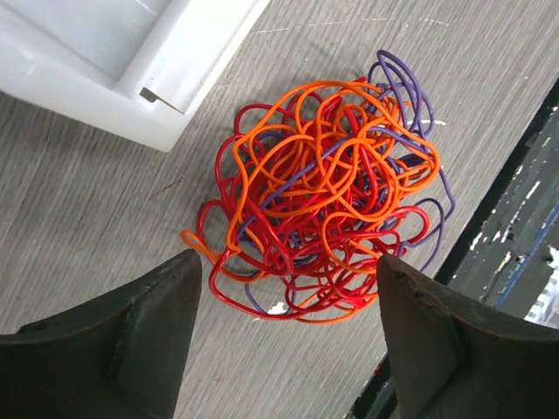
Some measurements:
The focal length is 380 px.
Measured in 3D, the distance from point (176, 291) to the black rail at (552, 157) is 269 mm.
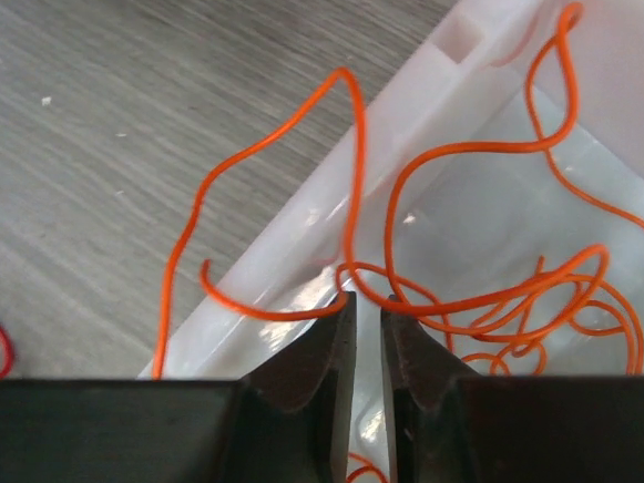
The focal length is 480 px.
Measured in 3D, the distance from point (236, 98) to point (496, 312) is 119 mm.
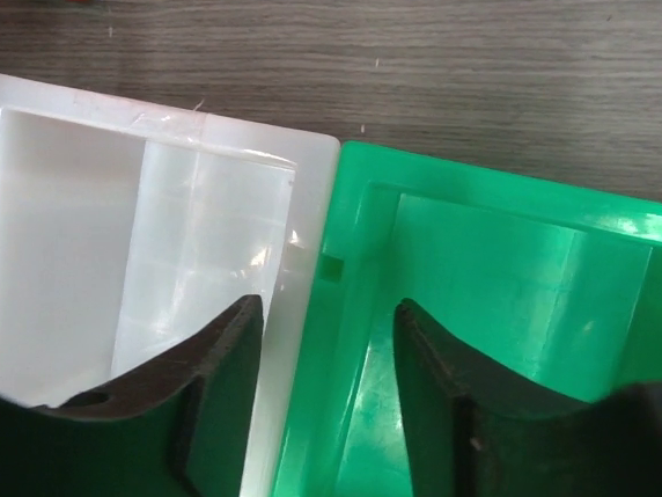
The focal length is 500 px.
Measured in 3D, the distance from point (530, 358) to the white bin at (152, 126) is 159 mm.
